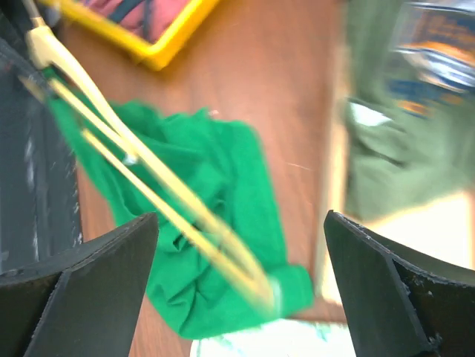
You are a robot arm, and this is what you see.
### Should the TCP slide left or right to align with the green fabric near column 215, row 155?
left

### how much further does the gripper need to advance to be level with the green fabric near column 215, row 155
21.9 centimetres

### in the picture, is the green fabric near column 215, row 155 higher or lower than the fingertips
higher

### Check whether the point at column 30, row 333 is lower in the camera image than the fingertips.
yes

